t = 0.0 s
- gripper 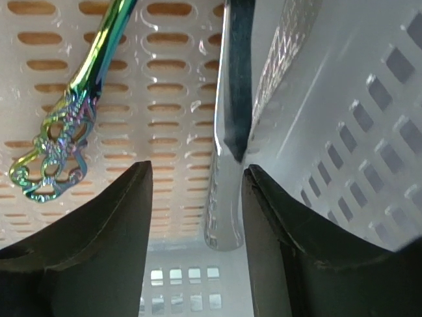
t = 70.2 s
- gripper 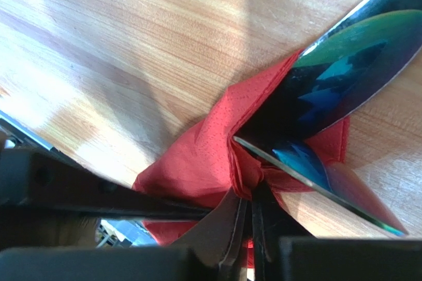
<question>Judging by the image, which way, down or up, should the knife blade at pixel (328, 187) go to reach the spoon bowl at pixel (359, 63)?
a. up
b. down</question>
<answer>a</answer>
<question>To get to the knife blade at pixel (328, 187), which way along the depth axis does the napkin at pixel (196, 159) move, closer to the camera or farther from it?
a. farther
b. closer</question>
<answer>b</answer>
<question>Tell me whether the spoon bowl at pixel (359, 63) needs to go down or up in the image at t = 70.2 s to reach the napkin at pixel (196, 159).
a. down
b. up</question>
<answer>a</answer>
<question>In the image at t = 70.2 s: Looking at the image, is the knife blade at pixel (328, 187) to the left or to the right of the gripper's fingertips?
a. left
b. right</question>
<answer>b</answer>
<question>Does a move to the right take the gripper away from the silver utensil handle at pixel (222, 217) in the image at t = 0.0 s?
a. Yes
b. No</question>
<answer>b</answer>
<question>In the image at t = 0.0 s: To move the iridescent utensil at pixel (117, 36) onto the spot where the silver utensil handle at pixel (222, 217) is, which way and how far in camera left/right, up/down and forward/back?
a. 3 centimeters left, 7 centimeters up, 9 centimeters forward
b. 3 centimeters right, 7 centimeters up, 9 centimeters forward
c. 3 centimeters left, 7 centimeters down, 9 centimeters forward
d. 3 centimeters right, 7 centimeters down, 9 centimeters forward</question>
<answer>d</answer>
